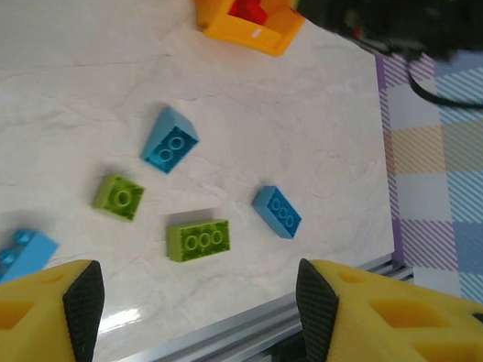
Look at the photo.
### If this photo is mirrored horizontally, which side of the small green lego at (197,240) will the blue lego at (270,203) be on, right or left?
left

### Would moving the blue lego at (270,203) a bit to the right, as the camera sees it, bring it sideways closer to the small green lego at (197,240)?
no

